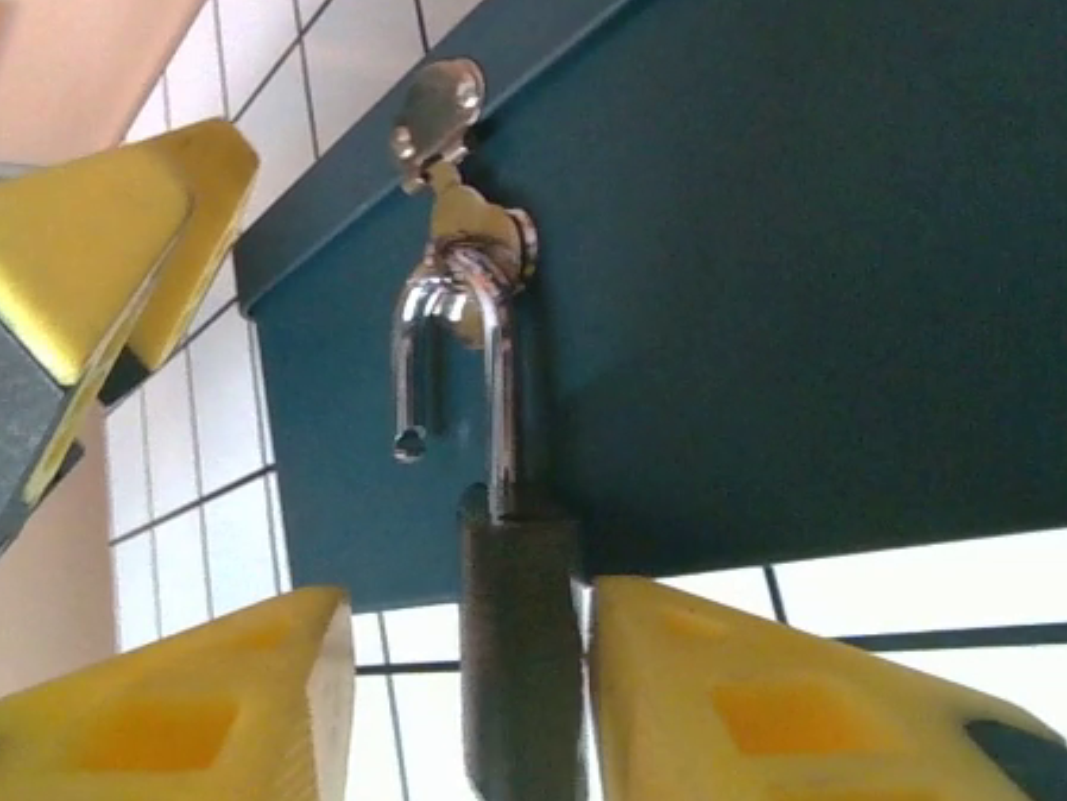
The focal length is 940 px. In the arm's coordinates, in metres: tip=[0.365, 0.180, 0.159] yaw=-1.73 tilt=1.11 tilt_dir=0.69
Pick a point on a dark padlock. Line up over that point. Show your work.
Dark padlock: pixel (519, 680)
Spot straight below the gripper: (499, 625)
Error right in the picture ≈ 0.002 m
Error up in the picture ≈ -0.006 m
Picture right, in the arm's axes = (cos(yaw), sin(yaw)) = (cos(-1.73), sin(-1.73)) = (-0.159, -0.987)
Picture up, in the arm's axes = (-sin(yaw), cos(yaw)) = (0.987, -0.159)
Move = error right · picture right + error up · picture up = 0.002 · (-0.159, -0.987) + (-0.006) · (0.987, -0.159) = (-0.006, -0.001) m
New position = tip + move = (0.365, 0.180) + (-0.006, -0.001) = (0.359, 0.179) m
Length of the move = √((-0.006)² + (-0.001)²) = 0.006 m
Already lined up (within 0.02 m)? 0.006 < 0.02, so yes
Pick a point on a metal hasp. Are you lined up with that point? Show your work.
Metal hasp: pixel (447, 141)
Spot straight below the gripper: (499, 625)
Error right in the picture ≈ -0.022 m
Error up in the picture ≈ 0.059 m
Picture right, in the arm's axes = (cos(yaw), sin(yaw)) = (cos(-1.73), sin(-1.73)) = (-0.159, -0.987)
Picture up, in the arm's axes = (-sin(yaw), cos(yaw)) = (0.987, -0.159)
Move = error right · picture right + error up · picture up = -0.022 · (-0.159, -0.987) + 0.059 · (0.987, -0.159) = (0.062, 0.012) m
New position = tip + move = (0.365, 0.180) + (0.062, 0.012) = (0.427, 0.192) m
Length of the move = √(0.062² + 0.012²) = 0.063 m
Lined up (within 0.02 m)? 0.063 ≥ 0.02, so no
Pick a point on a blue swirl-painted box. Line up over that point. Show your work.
Blue swirl-painted box: pixel (875, 134)
Spot straight below the gripper: (499, 625)
Error right in the picture ≈ 0.035 m
Error up in the picture ≈ 0.044 m
Picture right, in the arm's axes = (cos(yaw), sin(yaw)) = (cos(-1.73), sin(-1.73)) = (-0.159, -0.987)
Picture up, in the arm's axes = (-sin(yaw), cos(yaw)) = (0.987, -0.159)
Move = error right · picture right + error up · picture up = 0.035 · (-0.159, -0.987) + 0.044 · (0.987, -0.159) = (0.038, -0.042) m
New position = tip + move = (0.365, 0.180) + (0.038, -0.042) = (0.403, 0.138) m
Length of the move = √(0.038² + (-0.042)²) = 0.057 m
Already lined up (within 0.02 m)? 0.057 ≥ 0.02, so no
